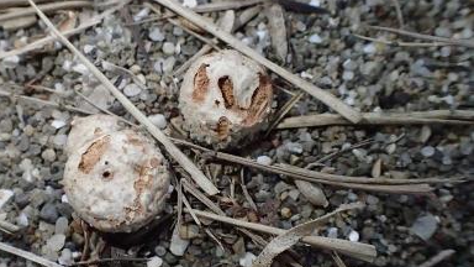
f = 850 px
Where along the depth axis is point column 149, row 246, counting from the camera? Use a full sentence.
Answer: In camera coordinates, point column 149, row 246 has a depth of 10.0 centimetres.
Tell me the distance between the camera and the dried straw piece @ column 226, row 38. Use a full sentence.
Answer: The estimated depth of the dried straw piece @ column 226, row 38 from the camera is 10.6 centimetres.
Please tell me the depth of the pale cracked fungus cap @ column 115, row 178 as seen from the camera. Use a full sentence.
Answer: By my estimate, the pale cracked fungus cap @ column 115, row 178 is 9.4 centimetres from the camera.
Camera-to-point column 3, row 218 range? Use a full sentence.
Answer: In camera coordinates, point column 3, row 218 has a depth of 10.2 centimetres.
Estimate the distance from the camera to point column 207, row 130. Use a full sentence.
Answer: From the lens, point column 207, row 130 is about 9.8 centimetres away.
